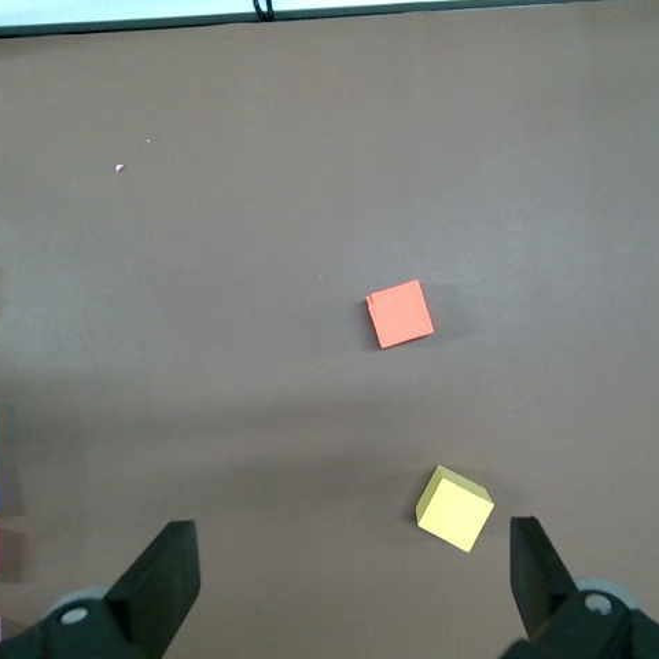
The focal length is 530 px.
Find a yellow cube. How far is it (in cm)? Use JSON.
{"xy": [456, 507], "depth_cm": 57.1}
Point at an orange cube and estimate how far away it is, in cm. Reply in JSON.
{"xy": [397, 309], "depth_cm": 56.4}
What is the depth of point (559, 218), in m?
0.63
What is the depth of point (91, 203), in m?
0.62
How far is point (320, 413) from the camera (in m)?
0.63
